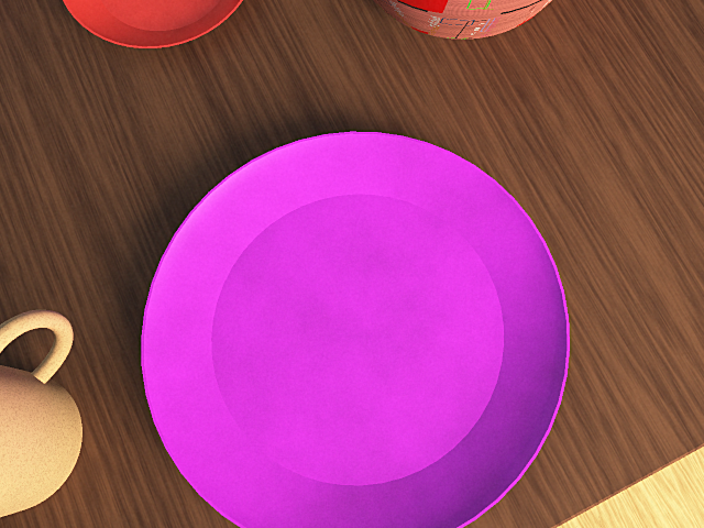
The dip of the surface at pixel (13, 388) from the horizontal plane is 89 deg.
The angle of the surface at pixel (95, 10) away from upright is 63 deg.
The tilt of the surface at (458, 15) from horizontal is 75 deg.
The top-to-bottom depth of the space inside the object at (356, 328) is 1.6 cm.
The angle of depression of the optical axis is 75 deg.
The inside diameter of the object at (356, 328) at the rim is 26.0 cm.
